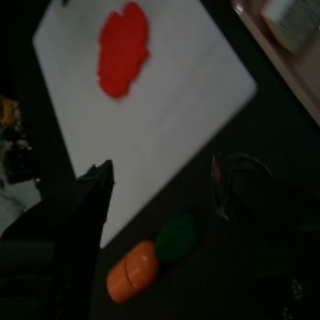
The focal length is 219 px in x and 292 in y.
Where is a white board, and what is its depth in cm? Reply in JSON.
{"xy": [169, 89], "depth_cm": 28.6}
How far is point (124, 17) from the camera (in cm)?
33.4
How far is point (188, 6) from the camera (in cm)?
27.9
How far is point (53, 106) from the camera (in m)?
0.43
